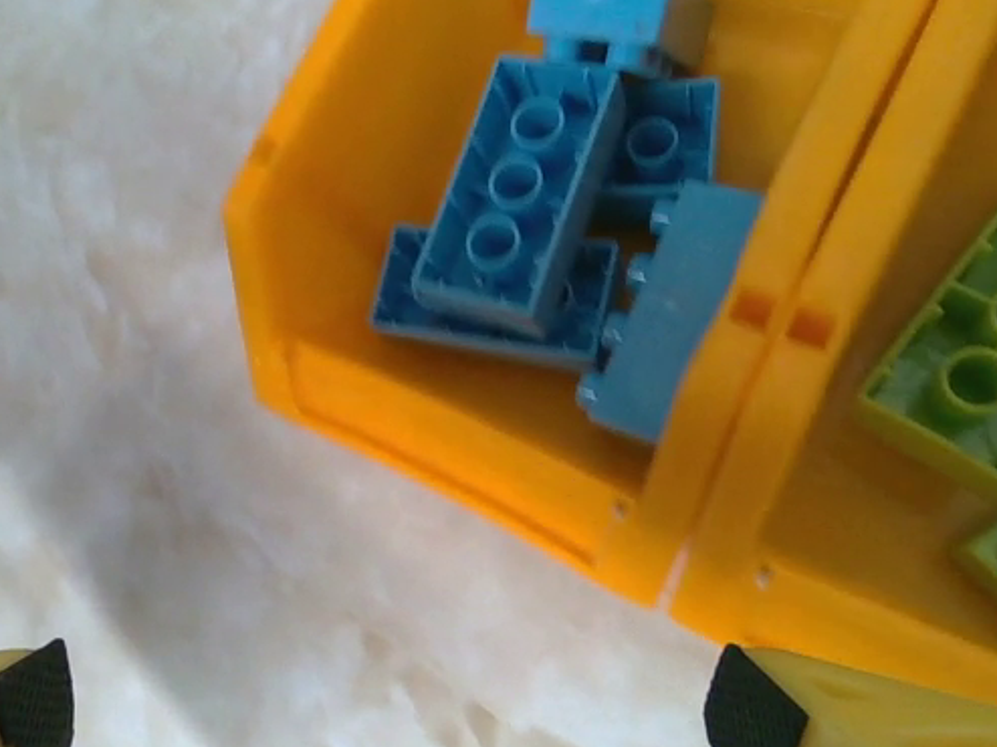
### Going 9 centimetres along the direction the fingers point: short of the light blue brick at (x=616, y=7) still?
Yes.

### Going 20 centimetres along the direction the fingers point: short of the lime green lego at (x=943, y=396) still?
No.

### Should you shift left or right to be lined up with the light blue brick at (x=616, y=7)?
right

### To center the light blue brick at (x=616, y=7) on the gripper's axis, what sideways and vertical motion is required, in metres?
right 0.05, up 0.07

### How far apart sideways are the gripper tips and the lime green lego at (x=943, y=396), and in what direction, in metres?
right 0.11

